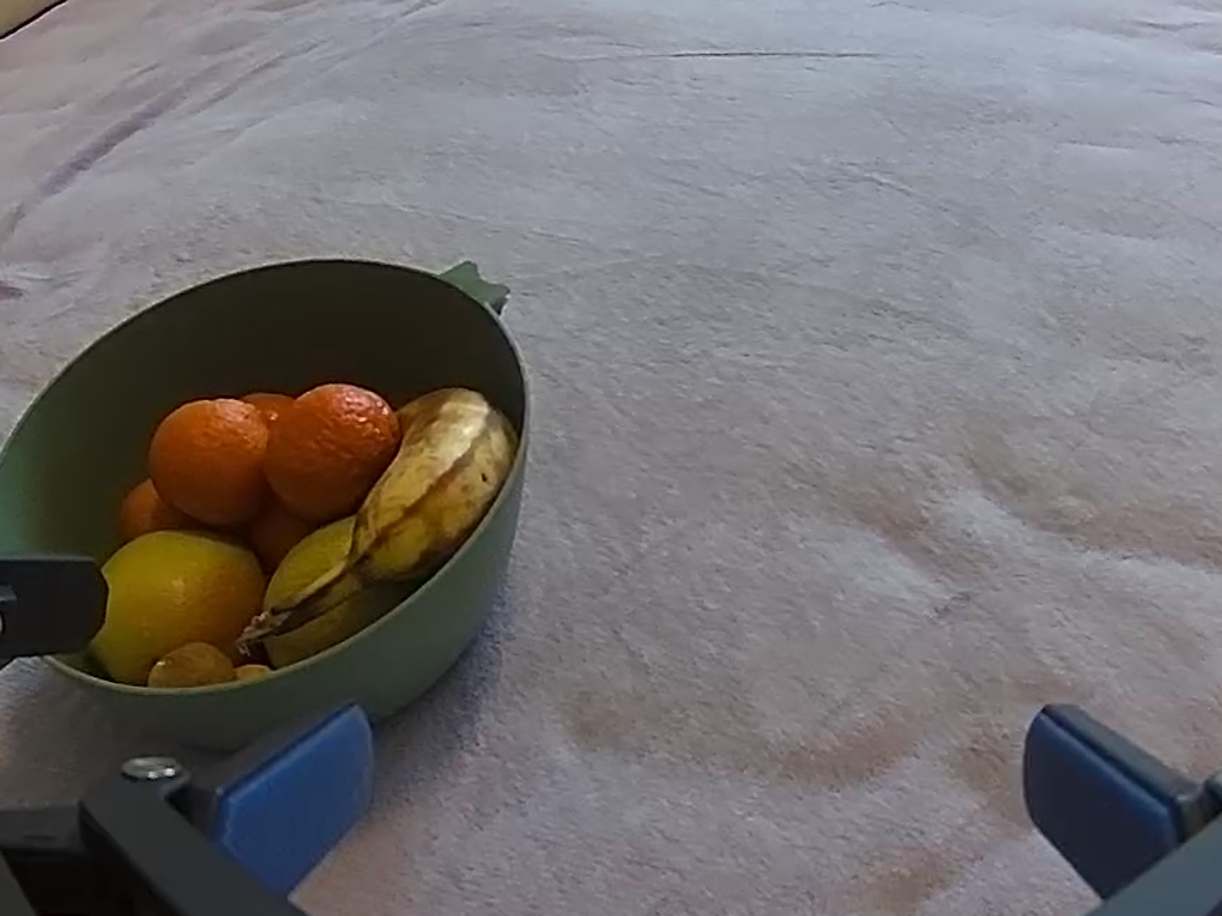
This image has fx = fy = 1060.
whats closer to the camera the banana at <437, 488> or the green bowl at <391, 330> The banana is closest.
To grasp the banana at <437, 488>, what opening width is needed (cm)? Approximately 3.0 centimetres.
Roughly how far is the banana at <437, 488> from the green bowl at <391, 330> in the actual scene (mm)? I'd say 122 millimetres.
